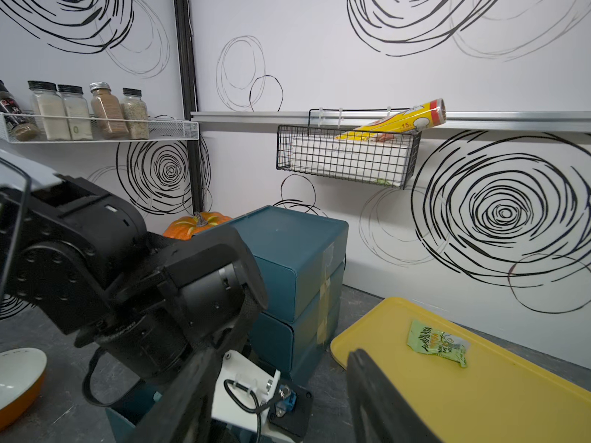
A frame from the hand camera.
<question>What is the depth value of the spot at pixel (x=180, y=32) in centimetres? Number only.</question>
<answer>78.2</answer>
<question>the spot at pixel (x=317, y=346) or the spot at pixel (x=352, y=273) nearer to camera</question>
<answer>spot at pixel (x=317, y=346)</answer>
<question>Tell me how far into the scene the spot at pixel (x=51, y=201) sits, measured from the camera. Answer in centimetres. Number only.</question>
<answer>14.8</answer>
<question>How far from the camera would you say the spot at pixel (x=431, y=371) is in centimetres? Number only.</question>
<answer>45.0</answer>
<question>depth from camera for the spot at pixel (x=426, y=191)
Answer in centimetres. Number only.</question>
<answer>58.9</answer>
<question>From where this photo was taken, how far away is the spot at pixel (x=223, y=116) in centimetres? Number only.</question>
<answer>79.0</answer>
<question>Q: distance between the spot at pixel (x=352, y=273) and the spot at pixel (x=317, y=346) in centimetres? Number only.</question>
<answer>32.4</answer>
